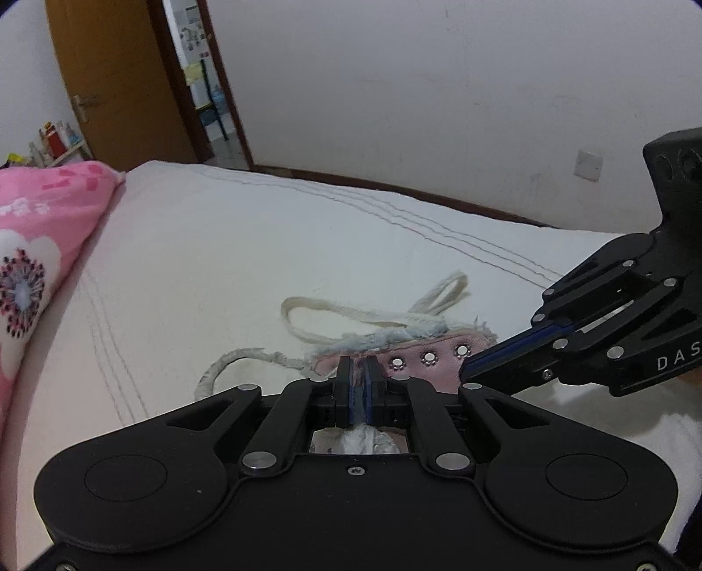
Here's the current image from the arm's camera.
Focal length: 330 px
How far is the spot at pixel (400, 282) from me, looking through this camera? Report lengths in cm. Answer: 31.5 centimetres
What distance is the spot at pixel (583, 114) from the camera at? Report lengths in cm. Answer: 73.5 centimetres
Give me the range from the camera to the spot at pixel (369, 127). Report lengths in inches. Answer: 50.7 inches
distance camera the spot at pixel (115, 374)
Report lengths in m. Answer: 0.295 metres
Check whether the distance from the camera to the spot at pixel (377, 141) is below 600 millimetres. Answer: no
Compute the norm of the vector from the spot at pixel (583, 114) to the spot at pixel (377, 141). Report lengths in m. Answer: 0.855 metres
